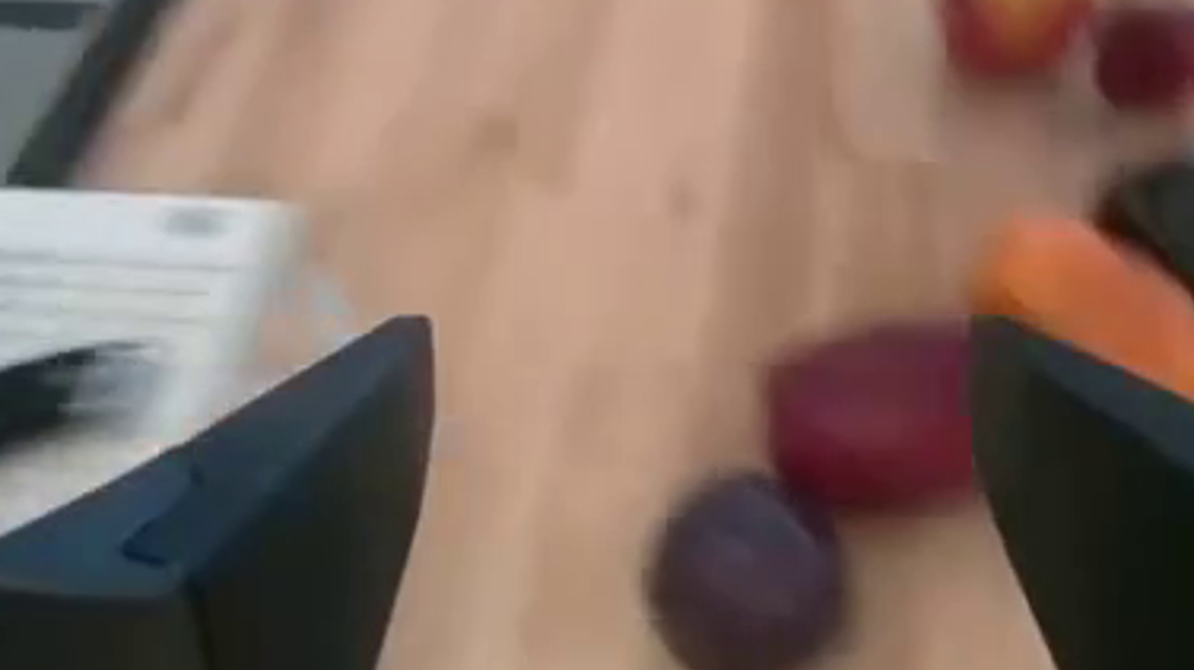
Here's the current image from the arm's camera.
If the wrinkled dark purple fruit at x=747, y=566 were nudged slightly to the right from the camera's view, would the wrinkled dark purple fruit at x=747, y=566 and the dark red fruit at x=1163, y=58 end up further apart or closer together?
closer together

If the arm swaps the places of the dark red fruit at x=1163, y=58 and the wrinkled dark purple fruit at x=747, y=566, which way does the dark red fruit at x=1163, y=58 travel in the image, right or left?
left

